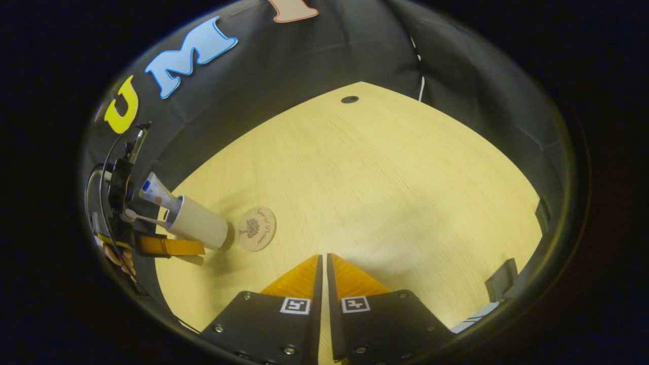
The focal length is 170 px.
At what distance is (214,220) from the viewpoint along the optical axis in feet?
0.791

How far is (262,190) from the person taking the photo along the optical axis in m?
0.324

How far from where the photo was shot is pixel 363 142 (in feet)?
1.038

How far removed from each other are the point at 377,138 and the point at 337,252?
258 millimetres

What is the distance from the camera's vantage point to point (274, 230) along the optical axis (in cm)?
25.7

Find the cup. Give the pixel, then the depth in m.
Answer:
(198, 228), 0.201 m

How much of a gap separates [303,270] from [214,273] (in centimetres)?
28.1

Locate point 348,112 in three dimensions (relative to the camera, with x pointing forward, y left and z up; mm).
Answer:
(402, -63, 231)

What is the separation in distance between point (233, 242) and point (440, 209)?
0.366 meters

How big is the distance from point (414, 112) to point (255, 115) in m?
0.510

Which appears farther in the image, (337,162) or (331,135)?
(331,135)

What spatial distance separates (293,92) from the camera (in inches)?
18.87

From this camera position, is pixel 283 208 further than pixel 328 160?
No

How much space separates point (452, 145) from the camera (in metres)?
0.242

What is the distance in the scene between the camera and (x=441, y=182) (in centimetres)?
21.3

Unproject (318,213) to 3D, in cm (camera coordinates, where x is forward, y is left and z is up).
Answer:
(25.4, 1.1, -4.9)

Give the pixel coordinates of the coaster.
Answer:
[257, 228]

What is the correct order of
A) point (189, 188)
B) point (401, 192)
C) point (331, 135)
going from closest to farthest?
1. point (401, 192)
2. point (331, 135)
3. point (189, 188)

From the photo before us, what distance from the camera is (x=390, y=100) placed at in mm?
389
